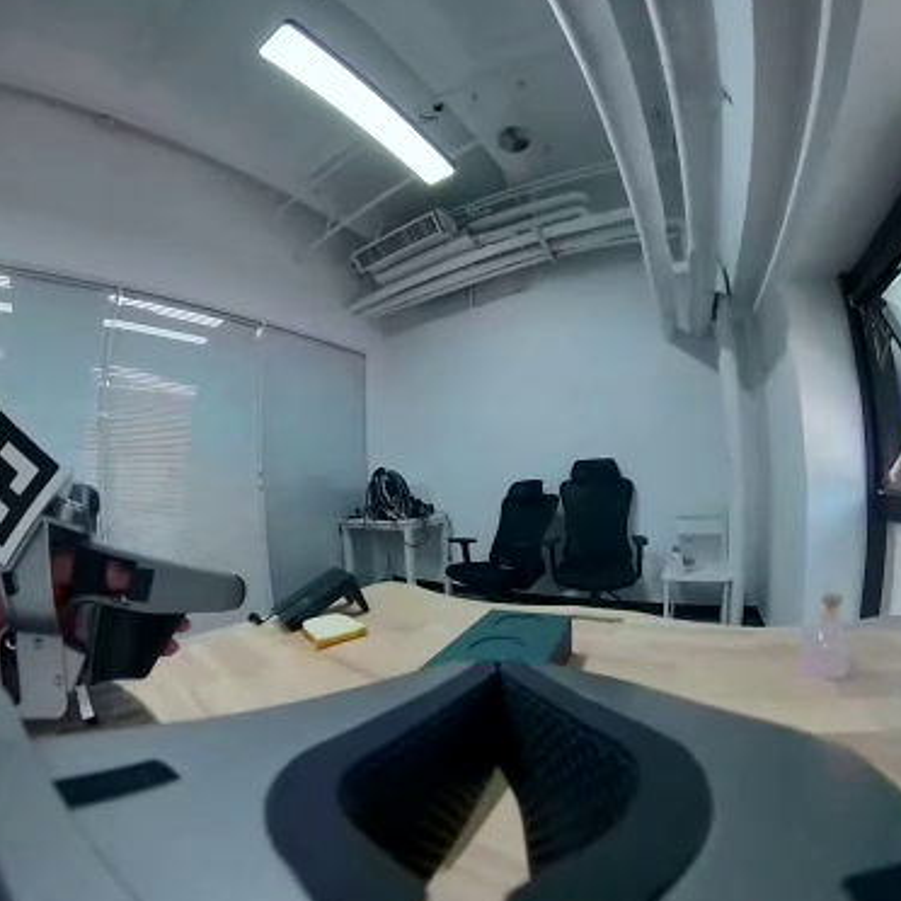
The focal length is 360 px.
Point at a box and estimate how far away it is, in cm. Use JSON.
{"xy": [507, 643], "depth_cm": 51.1}
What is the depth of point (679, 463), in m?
2.476
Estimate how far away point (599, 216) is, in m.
2.151
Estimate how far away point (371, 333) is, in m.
3.582
